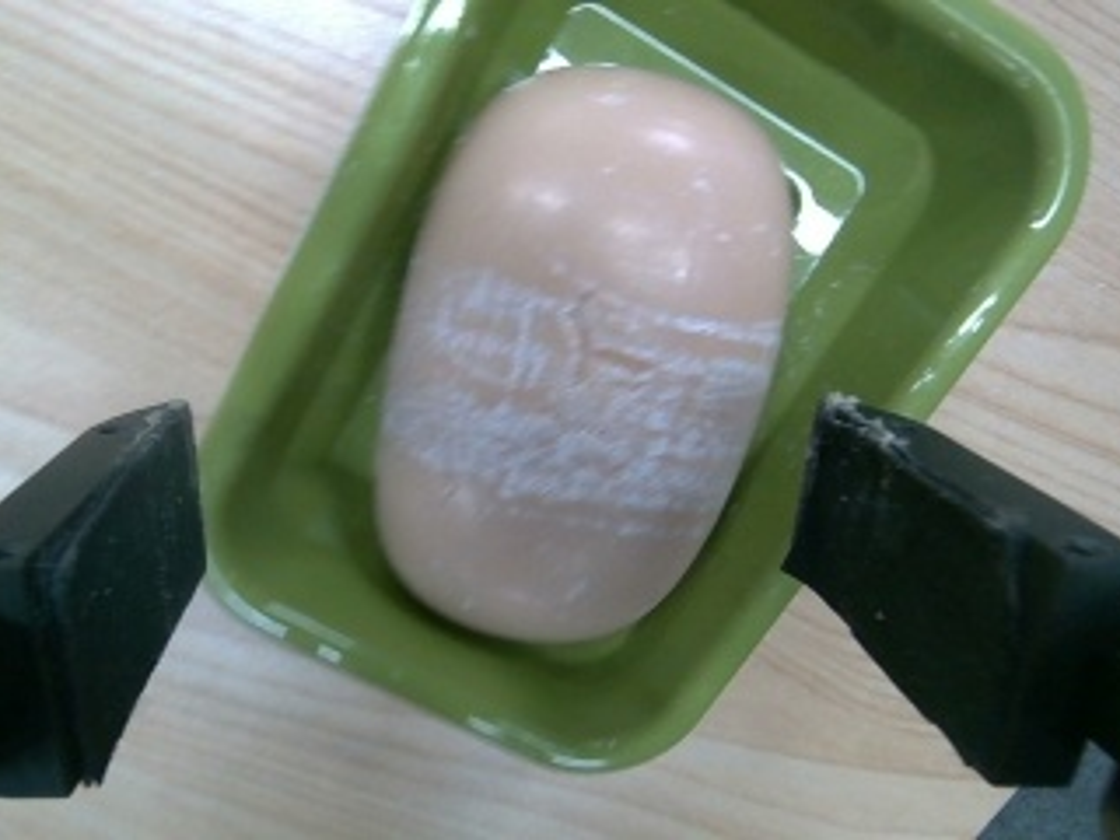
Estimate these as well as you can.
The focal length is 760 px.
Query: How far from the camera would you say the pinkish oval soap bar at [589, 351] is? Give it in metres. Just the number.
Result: 0.107
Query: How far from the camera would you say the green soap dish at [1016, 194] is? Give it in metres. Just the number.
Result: 0.106
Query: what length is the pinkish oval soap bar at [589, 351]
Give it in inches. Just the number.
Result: 3.4
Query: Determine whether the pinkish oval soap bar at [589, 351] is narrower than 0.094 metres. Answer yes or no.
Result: Yes.
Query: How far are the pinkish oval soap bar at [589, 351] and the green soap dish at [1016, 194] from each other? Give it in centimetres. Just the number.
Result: 6.4
